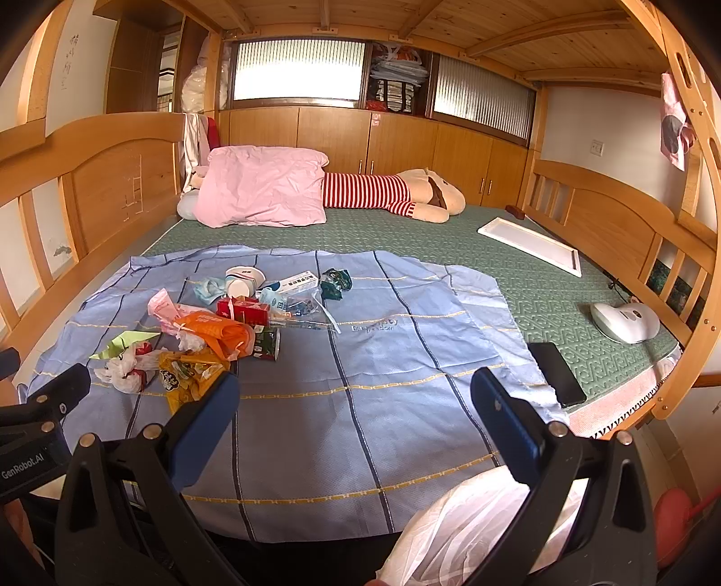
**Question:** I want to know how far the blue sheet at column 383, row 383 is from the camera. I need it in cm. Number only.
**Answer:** 40.9

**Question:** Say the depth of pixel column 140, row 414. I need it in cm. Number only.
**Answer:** 28.6

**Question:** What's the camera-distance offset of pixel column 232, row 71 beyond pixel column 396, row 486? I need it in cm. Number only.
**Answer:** 80.3

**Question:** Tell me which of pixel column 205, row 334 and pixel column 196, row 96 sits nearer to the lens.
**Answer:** pixel column 205, row 334

